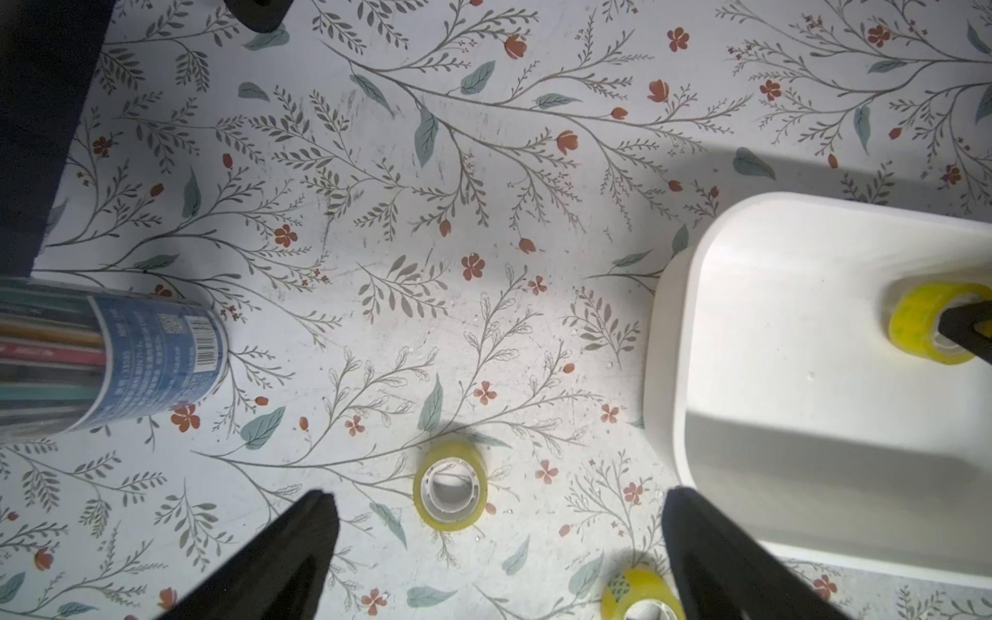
Input: how do i move the hand so it points straight at the yellow-tinted tape roll at (449, 517), left/right and up/down
(in centimeters)
Output: 2.8 cm left and 11.6 cm down.
Input: Is the yellow-tinted tape roll at (449, 517) still farther away than 3.1 cm along the line the tool tip is pointing?
Output: Yes.
